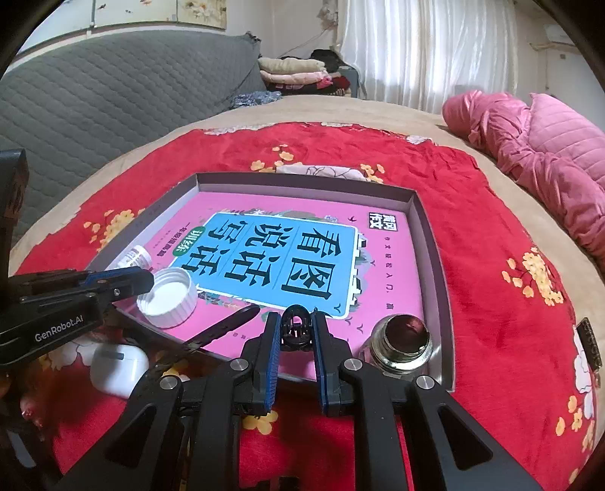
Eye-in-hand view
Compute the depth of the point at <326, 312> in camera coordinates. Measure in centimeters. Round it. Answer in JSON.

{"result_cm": 16}

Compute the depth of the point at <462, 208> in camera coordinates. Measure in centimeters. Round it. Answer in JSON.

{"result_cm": 27}

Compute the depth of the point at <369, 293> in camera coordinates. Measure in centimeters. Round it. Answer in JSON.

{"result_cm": 17}

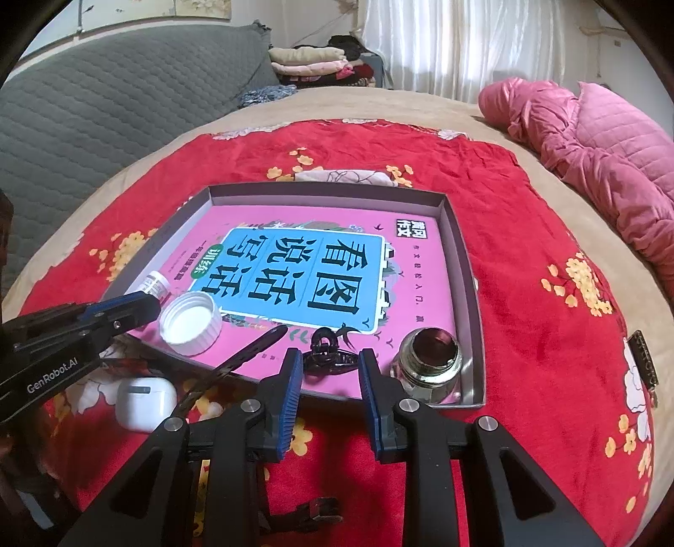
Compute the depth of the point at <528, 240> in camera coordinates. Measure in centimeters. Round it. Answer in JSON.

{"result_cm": 25}

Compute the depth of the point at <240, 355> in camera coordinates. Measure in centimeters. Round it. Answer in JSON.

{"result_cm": 12}

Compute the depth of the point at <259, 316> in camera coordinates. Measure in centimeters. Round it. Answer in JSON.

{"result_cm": 19}

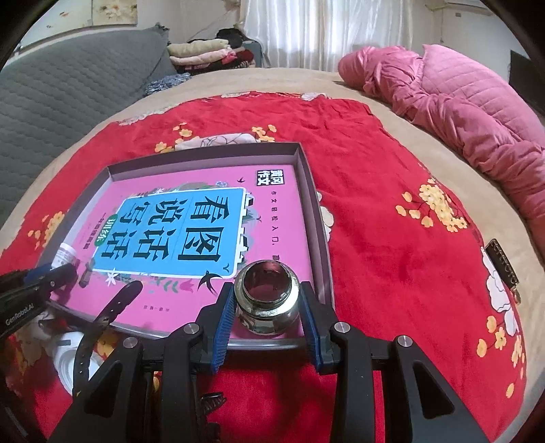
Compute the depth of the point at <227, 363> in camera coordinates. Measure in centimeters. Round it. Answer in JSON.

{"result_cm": 12}

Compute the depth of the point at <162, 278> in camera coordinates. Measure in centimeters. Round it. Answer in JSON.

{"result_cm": 15}

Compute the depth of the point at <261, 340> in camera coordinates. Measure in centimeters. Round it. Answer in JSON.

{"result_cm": 10}

